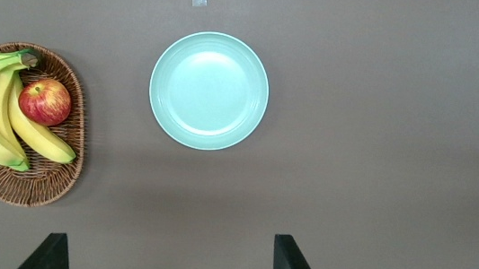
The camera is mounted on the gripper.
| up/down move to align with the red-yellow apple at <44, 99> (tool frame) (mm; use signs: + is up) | 45 |
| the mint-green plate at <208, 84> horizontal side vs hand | right |
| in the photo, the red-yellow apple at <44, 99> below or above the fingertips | above |
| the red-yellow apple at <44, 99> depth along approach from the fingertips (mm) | 382 |
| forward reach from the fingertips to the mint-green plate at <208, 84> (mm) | 441 |
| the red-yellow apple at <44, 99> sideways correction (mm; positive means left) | 224 |
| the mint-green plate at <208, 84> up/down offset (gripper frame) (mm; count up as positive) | 68 |
